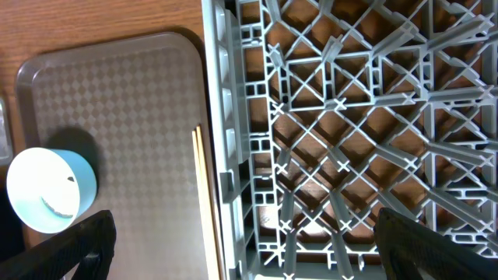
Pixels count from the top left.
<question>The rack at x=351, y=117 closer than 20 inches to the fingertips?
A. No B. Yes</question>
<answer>B</answer>
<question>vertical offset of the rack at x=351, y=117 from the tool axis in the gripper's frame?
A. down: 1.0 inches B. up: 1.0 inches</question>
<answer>A</answer>
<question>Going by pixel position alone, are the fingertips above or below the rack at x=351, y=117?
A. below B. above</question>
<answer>A</answer>
